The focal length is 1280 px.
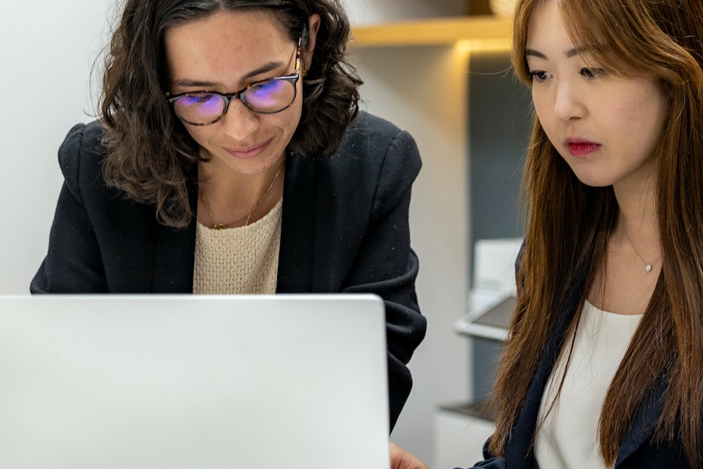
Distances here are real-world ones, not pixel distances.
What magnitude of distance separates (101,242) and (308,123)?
0.29 meters

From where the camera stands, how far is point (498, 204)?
3.78 m

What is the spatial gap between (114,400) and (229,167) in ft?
2.06

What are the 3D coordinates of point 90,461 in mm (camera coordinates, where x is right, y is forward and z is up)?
(-213, 1058, -185)

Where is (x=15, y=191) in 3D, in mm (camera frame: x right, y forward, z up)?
(-863, 3302, 110)

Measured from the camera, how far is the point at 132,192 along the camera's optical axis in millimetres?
1522

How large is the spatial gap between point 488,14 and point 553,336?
97.8 inches

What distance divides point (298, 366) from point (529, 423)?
53 cm

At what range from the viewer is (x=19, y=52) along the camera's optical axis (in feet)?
10.8

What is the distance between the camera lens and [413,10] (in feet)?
12.4

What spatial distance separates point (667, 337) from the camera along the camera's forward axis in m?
1.33

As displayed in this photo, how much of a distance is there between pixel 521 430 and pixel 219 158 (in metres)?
0.48

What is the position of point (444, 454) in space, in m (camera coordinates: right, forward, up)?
(0.25, 3.51, -0.60)

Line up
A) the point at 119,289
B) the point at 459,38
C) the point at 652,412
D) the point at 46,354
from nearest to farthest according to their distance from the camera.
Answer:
the point at 46,354 < the point at 652,412 < the point at 119,289 < the point at 459,38

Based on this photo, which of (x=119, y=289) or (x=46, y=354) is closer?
(x=46, y=354)

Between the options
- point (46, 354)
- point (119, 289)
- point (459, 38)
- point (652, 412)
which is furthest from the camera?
point (459, 38)

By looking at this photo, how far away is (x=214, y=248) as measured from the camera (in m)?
1.62

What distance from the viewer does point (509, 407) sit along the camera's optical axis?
1.51 meters

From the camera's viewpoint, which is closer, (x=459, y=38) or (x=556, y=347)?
(x=556, y=347)

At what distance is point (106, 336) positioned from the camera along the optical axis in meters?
1.03

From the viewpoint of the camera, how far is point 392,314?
5.07 feet

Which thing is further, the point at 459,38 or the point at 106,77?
the point at 459,38

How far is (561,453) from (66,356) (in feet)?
2.08
